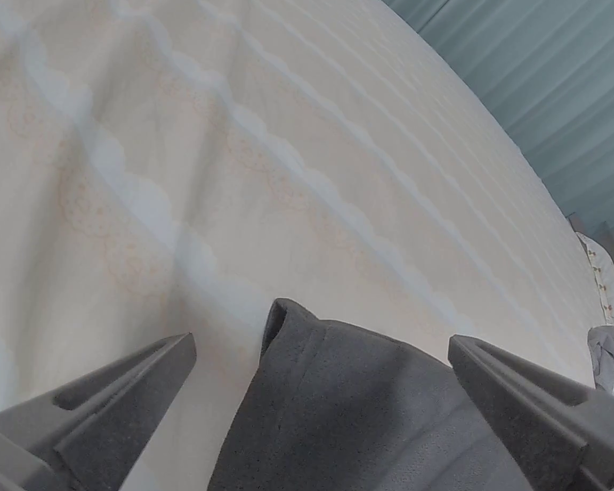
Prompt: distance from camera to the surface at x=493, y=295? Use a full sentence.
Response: The depth of the surface at x=493, y=295 is 226 mm.

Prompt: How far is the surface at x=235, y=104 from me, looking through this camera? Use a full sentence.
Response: The z-distance from the camera to the surface at x=235, y=104 is 145 mm.

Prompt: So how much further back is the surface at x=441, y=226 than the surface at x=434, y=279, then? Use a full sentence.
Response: Relative to the surface at x=434, y=279, the surface at x=441, y=226 is further back by 36 mm.

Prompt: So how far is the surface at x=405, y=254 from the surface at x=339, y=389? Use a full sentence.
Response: The estimated distance from the surface at x=339, y=389 to the surface at x=405, y=254 is 100 mm.

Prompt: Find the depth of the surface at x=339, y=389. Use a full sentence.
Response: The camera sees the surface at x=339, y=389 at a depth of 108 mm.

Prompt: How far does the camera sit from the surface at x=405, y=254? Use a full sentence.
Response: From where the picture was taken, the surface at x=405, y=254 is about 175 mm away.

